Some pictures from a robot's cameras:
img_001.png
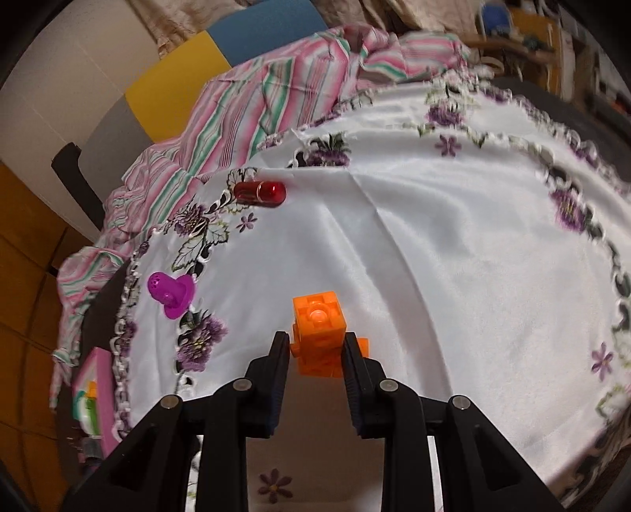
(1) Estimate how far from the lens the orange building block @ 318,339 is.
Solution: 10.4 centimetres.
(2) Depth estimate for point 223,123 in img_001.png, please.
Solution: 47.1 centimetres.
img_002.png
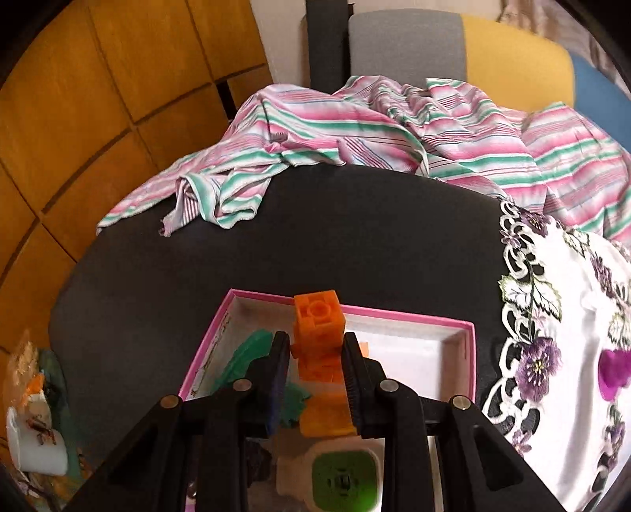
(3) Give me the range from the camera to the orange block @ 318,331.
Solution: 10.6 centimetres.
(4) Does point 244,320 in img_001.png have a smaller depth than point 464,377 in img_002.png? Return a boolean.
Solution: False
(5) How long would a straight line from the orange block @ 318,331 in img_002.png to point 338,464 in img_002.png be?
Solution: 6.9 centimetres.
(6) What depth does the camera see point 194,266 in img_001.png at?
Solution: 26.6 centimetres.
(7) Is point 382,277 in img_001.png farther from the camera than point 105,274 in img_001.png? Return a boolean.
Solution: False
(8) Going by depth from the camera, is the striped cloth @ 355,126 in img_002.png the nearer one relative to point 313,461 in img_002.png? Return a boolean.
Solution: False
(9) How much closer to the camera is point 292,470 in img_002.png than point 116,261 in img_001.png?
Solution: 31.3 centimetres.
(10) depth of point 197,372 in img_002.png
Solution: 15.7 centimetres.
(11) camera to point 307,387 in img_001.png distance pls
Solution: 15.4 centimetres.
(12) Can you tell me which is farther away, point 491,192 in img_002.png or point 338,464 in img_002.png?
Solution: Point 491,192 in img_002.png.
